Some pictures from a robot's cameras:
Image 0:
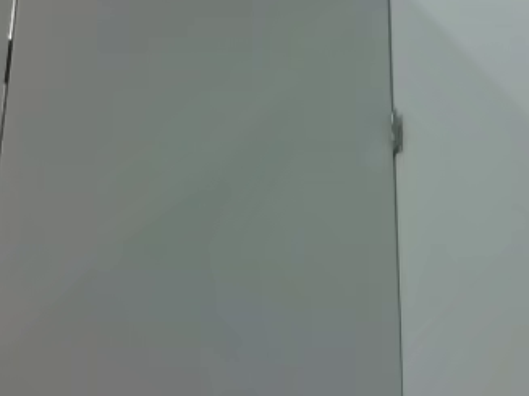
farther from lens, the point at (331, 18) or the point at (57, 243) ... the point at (331, 18)
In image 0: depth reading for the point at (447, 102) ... 39.4 in
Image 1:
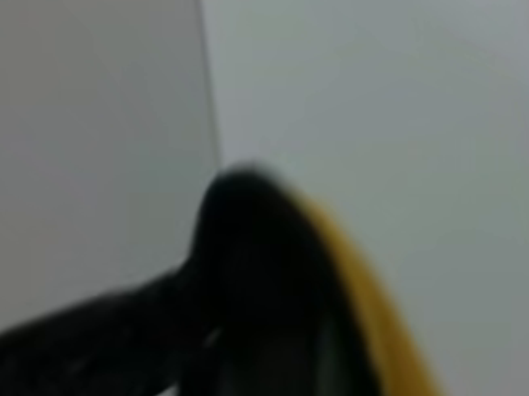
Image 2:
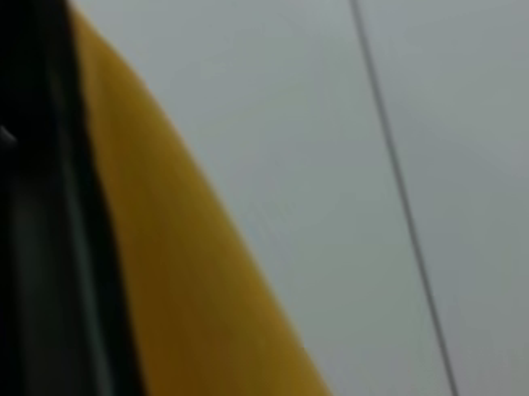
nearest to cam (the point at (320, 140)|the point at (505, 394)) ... the point at (505, 394)
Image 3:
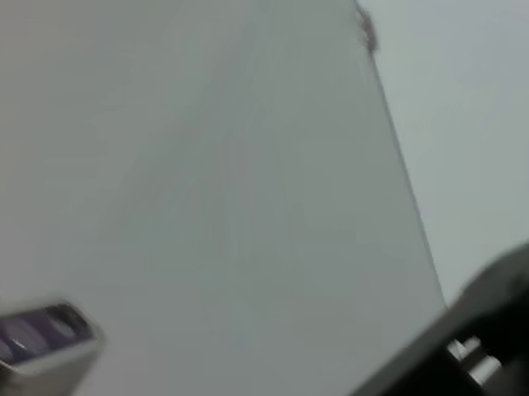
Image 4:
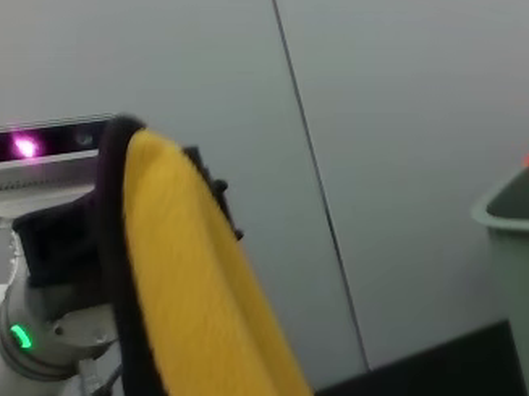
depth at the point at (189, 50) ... 32.2 in
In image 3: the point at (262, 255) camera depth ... 34.9 in
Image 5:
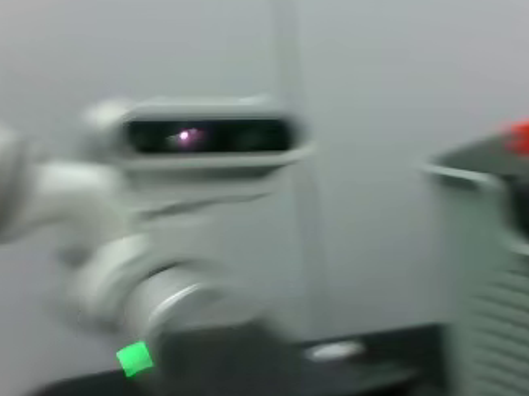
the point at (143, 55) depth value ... 31.9 in
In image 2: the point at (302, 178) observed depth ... 27.3 in
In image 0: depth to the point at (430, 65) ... 40.9 in
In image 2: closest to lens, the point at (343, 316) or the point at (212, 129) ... the point at (343, 316)
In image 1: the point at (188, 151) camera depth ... 37.0 in
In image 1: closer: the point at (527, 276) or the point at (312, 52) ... the point at (527, 276)
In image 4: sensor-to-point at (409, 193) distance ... 34.8 in
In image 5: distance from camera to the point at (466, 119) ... 33.4 in
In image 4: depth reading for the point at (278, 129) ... 33.3 in
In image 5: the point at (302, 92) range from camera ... 32.7 in
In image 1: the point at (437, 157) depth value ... 28.2 in
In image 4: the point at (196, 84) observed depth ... 32.5 in
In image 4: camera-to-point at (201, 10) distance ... 32.0 in
